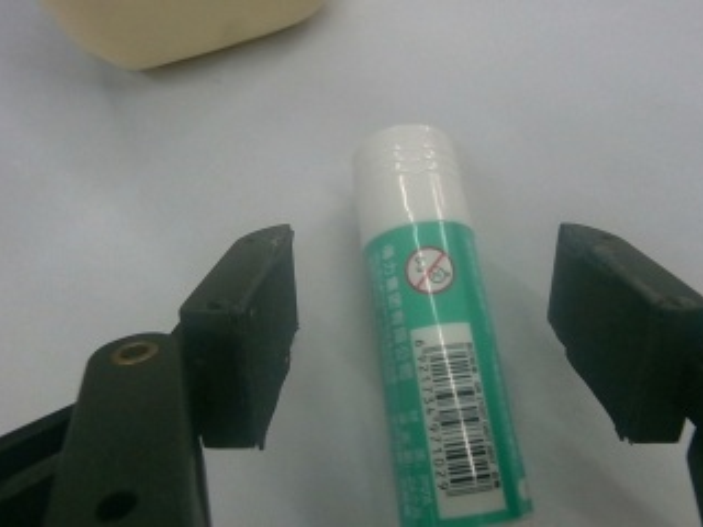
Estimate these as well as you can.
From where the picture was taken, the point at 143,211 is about 0.137 m away.
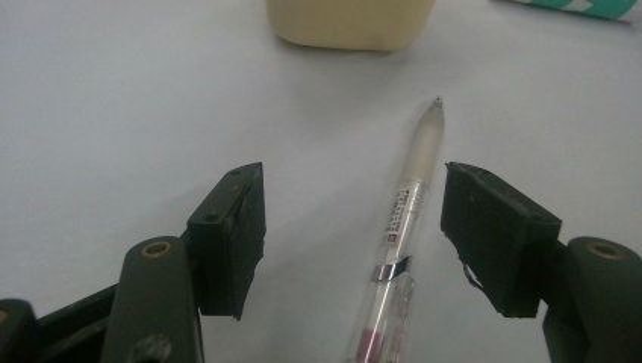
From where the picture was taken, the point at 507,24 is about 0.204 m away.
